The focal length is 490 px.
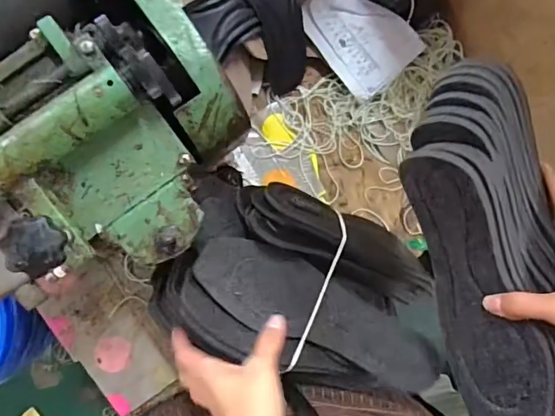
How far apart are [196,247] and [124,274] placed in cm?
19.1

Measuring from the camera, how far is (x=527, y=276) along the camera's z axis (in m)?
0.36

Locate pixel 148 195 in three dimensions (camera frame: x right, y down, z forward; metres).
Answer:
(-0.106, -0.010, 0.400)

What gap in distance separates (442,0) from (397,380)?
47.1cm

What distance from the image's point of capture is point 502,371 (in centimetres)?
37.3

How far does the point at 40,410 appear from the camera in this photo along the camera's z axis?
1233mm

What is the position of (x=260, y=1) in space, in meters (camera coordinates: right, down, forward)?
(-0.019, -0.227, 0.548)

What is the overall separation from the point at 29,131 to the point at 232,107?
0.16 m

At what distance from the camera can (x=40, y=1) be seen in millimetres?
420

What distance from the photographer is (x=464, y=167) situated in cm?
31.5

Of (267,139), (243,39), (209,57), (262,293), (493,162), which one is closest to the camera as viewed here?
(493,162)

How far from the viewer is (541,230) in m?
0.38

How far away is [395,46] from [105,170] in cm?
40.5

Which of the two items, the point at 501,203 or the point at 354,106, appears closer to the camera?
the point at 501,203

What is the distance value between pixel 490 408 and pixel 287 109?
405 millimetres

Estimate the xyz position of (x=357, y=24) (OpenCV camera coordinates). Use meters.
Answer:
(0.099, -0.227, 0.616)

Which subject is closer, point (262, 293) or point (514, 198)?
point (514, 198)

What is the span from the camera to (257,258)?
0.47 m

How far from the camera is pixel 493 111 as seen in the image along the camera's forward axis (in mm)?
343

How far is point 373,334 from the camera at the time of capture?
46.5 centimetres

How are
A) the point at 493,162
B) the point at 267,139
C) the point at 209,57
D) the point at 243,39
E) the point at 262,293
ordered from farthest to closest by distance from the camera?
the point at 267,139 > the point at 243,39 > the point at 262,293 > the point at 209,57 > the point at 493,162

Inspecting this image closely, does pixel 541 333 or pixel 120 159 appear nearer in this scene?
pixel 541 333

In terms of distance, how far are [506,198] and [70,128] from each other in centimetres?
31.5
